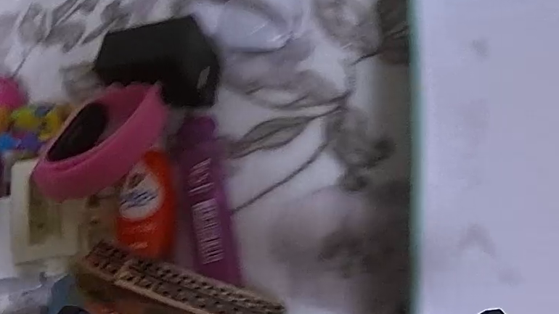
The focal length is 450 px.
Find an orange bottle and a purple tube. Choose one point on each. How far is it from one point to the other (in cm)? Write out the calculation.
Orange bottle: pixel (147, 217), depth ~ 18.1 cm
Purple tube: pixel (199, 154), depth ~ 19.7 cm
Difference in the image plane ~ 3.3 cm
Depth difference = 19.7 - 18.1 = 1.6 cm
Straight-line distance = sqrt(difference in the image plane**2 + depth difference**2) = sqrt(3.3**2 + 1.6**2) = 3.7 cm
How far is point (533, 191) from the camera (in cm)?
16.9
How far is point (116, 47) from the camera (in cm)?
19.5
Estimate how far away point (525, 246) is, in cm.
16.2
